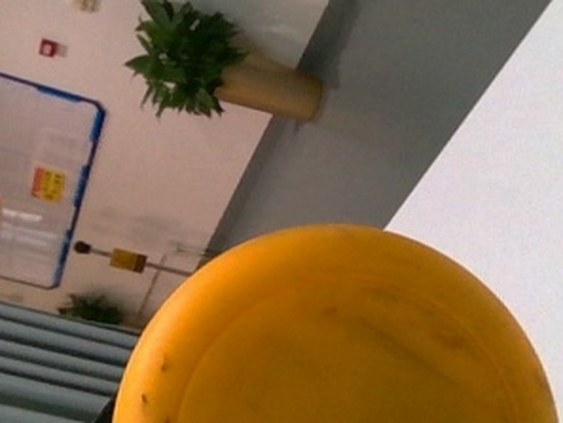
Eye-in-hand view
[request] Is the spot at pixel 359,370 more than 0.044 metres from where the picture was taken? Reply YES or NO.
[reply] YES.
[request] Please report the distance between the lens and the spot at pixel 224,325.
[reply] About 0.069 metres.
[request] For this image, determine the depth of the spot at pixel 306,270.
[reply] About 0.070 metres.
[request] What's the camera's distance to the spot at pixel 488,355?
[reply] About 0.072 metres.
[request] How far away does the spot at pixel 505,376 sit from the point where this was shot?
[reply] About 0.072 metres.
